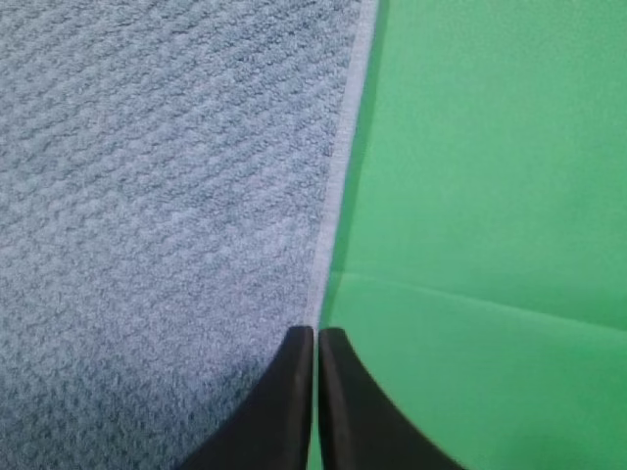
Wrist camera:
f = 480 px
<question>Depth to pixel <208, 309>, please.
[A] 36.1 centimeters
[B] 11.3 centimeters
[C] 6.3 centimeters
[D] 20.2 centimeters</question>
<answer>D</answer>
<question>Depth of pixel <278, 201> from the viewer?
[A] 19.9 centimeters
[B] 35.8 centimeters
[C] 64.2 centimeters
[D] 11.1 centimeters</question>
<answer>A</answer>
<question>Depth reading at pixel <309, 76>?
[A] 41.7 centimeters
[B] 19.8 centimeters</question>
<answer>B</answer>
